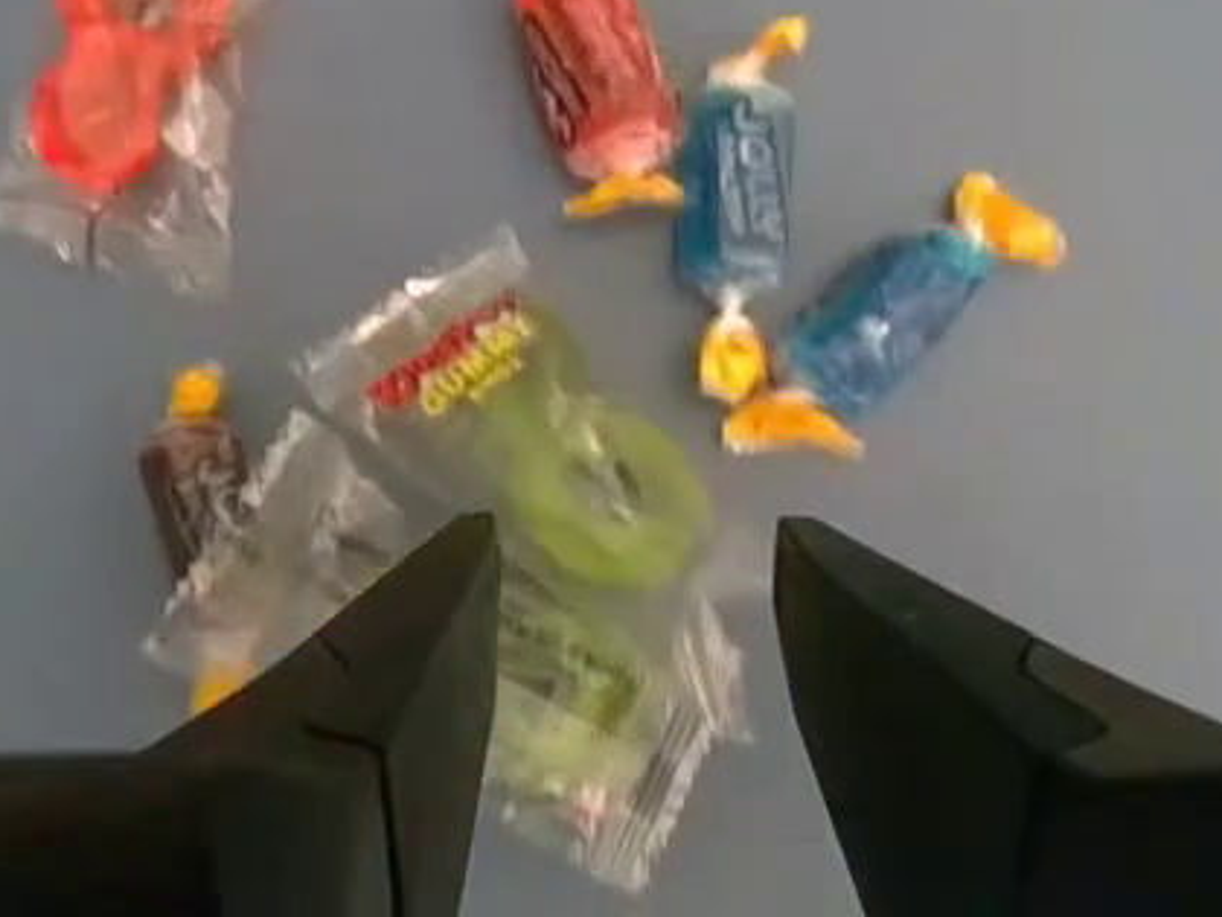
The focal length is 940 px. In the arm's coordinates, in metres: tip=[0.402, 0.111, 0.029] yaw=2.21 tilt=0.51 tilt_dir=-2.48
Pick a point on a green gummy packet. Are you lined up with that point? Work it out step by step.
Green gummy packet: pixel (551, 487)
Where the gripper would land: (627, 556)
Error right in the picture ≈ -0.011 m
Error up in the picture ≈ 0.011 m
Picture right, in the arm's axes = (cos(yaw), sin(yaw)) = (cos(2.21), sin(2.21)) = (-0.597, 0.803)
Picture up, in the arm's axes = (-sin(yaw), cos(yaw)) = (-0.803, -0.597)
Move = error right * picture right + error up * picture up = -0.011 * (-0.597, 0.803) + 0.011 * (-0.803, -0.597) = (-0.002, -0.015) m
New position = tip + move = (0.402, 0.111) + (-0.002, -0.015) = (0.400, 0.096) m
Length of the move = sqrt((-0.002)^2 + (-0.015)^2) = 0.015 m
Lined up (within 0.02 m)? 0.015 < 0.02, so yes
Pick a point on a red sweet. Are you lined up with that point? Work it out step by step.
Red sweet: pixel (589, 59)
Where the gripper would land: (627, 556)
Error right in the picture ≈ -0.006 m
Error up in the picture ≈ 0.074 m
Picture right, in the arm's axes = (cos(yaw), sin(yaw)) = (cos(2.21), sin(2.21)) = (-0.597, 0.803)
Picture up, in the arm's axes = (-sin(yaw), cos(yaw)) = (-0.803, -0.597)
Move = error right * picture right + error up * picture up = -0.006 * (-0.597, 0.803) + 0.074 * (-0.803, -0.597) = (-0.056, -0.049) m
New position = tip + move = (0.402, 0.111) + (-0.056, -0.049) = (0.346, 0.062) m
Length of the move = sqrt((-0.056)^2 + (-0.049)^2) = 0.074 m
Lined up (within 0.02 m)? 0.074 >= 0.02, so no
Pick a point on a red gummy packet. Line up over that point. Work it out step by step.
Red gummy packet: pixel (126, 59)
Where the gripper would land: (627, 556)
Error right in the picture ≈ -0.075 m
Error up in the picture ≈ 0.075 m
Picture right, in the arm's axes = (cos(yaw), sin(yaw)) = (cos(2.21), sin(2.21)) = (-0.597, 0.803)
Picture up, in the arm's axes = (-sin(yaw), cos(yaw)) = (-0.803, -0.597)
Move = error right * picture right + error up * picture up = -0.075 * (-0.597, 0.803) + 0.075 * (-0.803, -0.597) = (-0.015, -0.105) m
New position = tip + move = (0.402, 0.111) + (-0.015, -0.105) = (0.387, 0.006) m
Length of the move = sqrt((-0.015)^2 + (-0.105)^2) = 0.106 m
Lined up already (within 0.02 m)? 0.106 >= 0.02, so no
